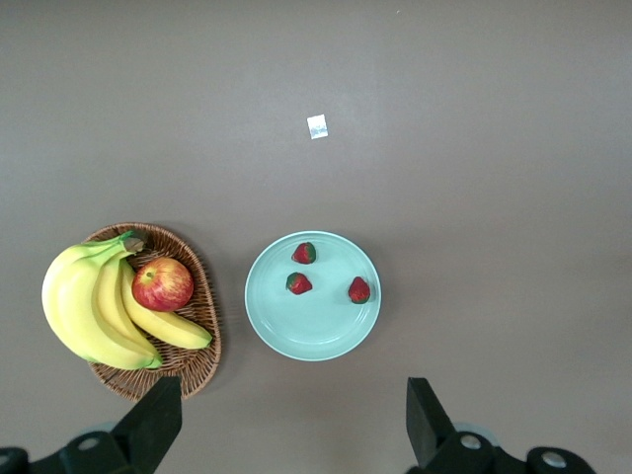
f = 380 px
the red-yellow apple at <163, 283> lateral side: Left.
finger alignment to the small pale scrap at <317, 123>: 0.7 cm to the right / 19.3 cm up.
gripper advance to level with the strawberry at <297, 283>: 38.3 cm.
tool tip to the small pale scrap at <317, 123> along axis: 39.0 cm.
